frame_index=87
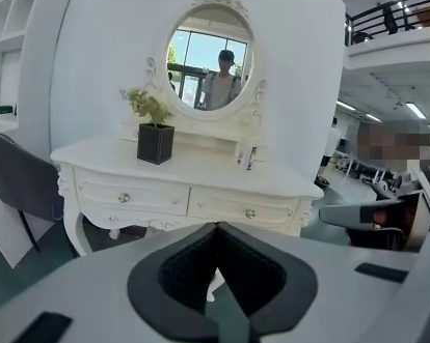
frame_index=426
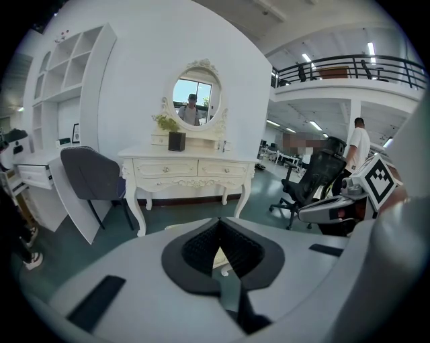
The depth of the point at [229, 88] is eighty-seven centimetres.
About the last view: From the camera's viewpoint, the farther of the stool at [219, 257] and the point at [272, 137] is the point at [272, 137].
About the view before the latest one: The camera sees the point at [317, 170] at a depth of one hundred three centimetres.
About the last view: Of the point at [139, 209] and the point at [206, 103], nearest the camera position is the point at [139, 209].
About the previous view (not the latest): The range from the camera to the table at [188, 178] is forty-six centimetres.
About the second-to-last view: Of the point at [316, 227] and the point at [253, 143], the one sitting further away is the point at [316, 227].
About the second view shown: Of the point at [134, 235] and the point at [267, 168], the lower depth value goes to the point at [134, 235].
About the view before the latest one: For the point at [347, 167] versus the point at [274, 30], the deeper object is the point at [347, 167].
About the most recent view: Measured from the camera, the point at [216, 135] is one hundred centimetres away.
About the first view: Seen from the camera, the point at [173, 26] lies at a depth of fifty-six centimetres.
